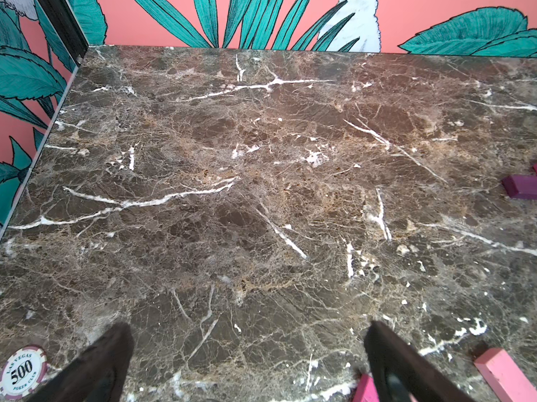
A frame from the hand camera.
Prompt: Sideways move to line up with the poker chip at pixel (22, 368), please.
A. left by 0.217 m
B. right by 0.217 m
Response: A

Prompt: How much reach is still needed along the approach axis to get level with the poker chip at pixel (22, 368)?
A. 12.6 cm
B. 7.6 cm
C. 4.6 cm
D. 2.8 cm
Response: B

